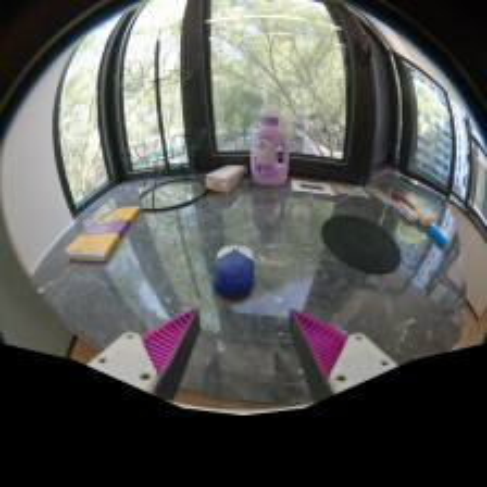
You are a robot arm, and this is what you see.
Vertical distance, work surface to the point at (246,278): 26 mm.
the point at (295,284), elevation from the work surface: 0 mm.
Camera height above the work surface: 240 mm.
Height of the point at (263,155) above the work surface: 112 mm.
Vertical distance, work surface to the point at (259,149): 131 mm.
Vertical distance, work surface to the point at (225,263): 40 mm.
